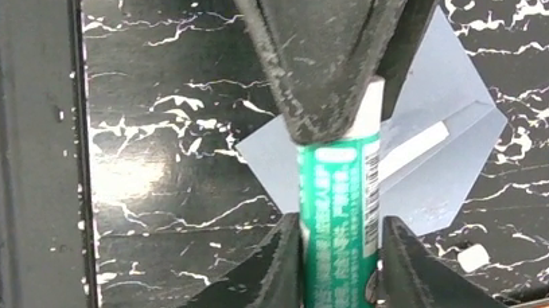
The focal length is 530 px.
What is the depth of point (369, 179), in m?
0.12
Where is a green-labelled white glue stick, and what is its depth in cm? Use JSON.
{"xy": [338, 172], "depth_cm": 11.6}
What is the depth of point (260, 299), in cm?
8.7
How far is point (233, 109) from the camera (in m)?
0.43
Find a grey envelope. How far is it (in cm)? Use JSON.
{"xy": [446, 92], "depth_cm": 48.0}
